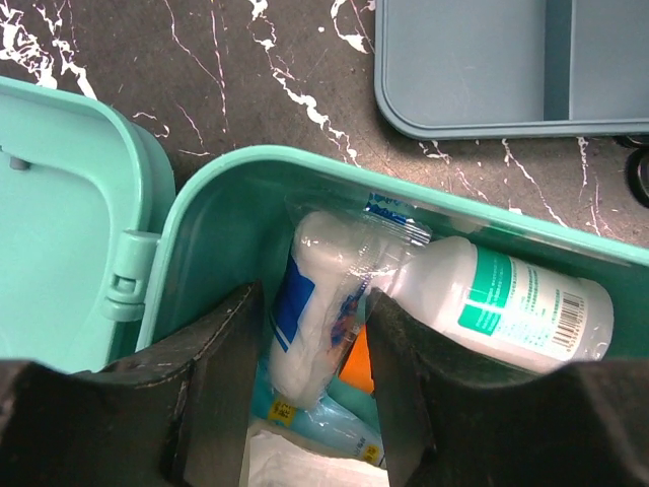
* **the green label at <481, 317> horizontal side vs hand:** Right
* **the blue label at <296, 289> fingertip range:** 1.2 cm
